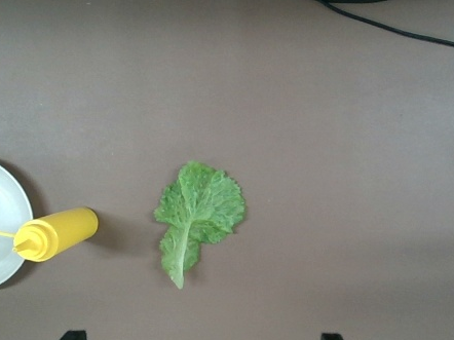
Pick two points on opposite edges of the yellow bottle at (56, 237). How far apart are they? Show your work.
Physical size ~ 4.4 cm
Edge pixels: (46, 216), (63, 250)
Apparent size = sqrt((63 - 46)**2 + (250 - 216)**2) = 38 px
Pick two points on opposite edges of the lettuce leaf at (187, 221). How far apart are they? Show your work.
Physical size ~ 13.9 cm
Edge pixels: (161, 250), (228, 177)
Apparent size = sqrt((228 - 161)**2 + (250 - 177)**2) = 99 px
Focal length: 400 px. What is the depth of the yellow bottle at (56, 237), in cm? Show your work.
Distance = focal length * physical size / apparent size = 400 * 4.4 / 38 = 46.3 cm
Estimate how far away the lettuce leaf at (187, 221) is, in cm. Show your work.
Distance = focal length * physical size / apparent size = 400 * 13.9 / 99 = 56.2 cm
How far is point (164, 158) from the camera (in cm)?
57.2
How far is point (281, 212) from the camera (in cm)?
57.5
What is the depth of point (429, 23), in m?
0.55
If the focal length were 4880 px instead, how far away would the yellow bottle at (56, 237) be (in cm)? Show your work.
Distance = focal length * physical size / apparent size = 4880 * 4.4 / 38 = 565.1 cm
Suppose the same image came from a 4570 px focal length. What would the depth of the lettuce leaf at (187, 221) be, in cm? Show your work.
Distance = focal length * physical size / apparent size = 4570 * 13.9 / 99 = 641.6 cm
